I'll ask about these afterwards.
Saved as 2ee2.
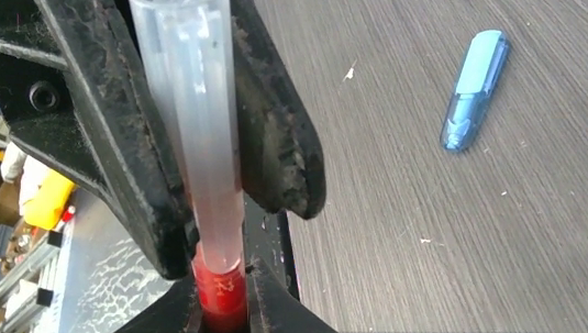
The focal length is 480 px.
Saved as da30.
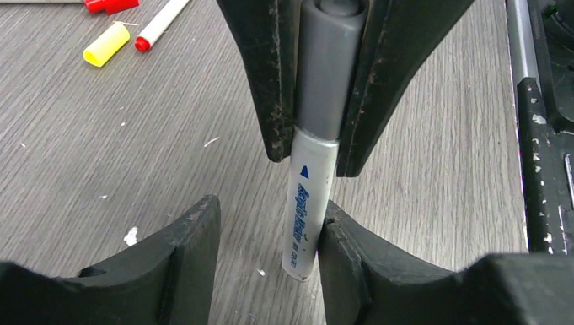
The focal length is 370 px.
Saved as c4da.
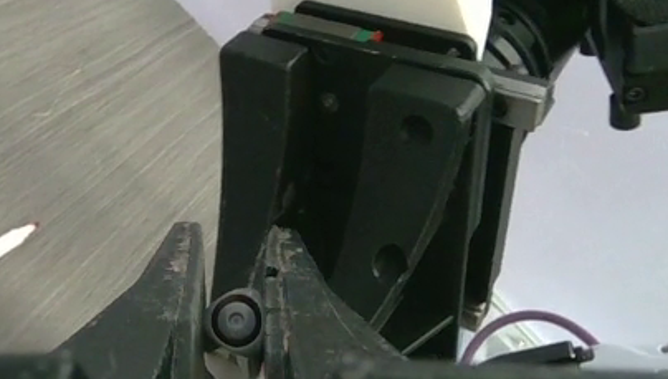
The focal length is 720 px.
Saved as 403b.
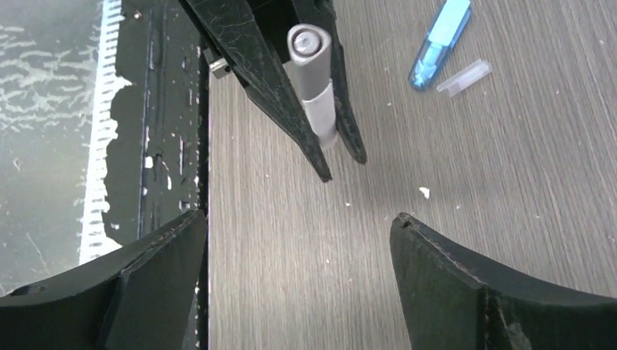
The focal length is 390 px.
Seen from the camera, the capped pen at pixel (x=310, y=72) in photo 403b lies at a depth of 4.6 in.
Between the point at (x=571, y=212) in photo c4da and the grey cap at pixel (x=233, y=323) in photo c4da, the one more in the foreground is the grey cap at pixel (x=233, y=323) in photo c4da.
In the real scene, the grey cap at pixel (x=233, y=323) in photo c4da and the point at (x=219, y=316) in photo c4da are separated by 0.1 in, point to point.
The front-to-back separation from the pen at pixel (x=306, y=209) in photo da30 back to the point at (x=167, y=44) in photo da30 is 5.0 in.
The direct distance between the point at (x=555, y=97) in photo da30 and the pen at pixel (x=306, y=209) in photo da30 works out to 8.6 in.
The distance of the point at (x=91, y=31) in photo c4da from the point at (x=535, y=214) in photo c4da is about 16.4 in.
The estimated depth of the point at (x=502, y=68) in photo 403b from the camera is 12.6 in.
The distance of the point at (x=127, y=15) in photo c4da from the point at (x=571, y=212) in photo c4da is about 16.6 in.
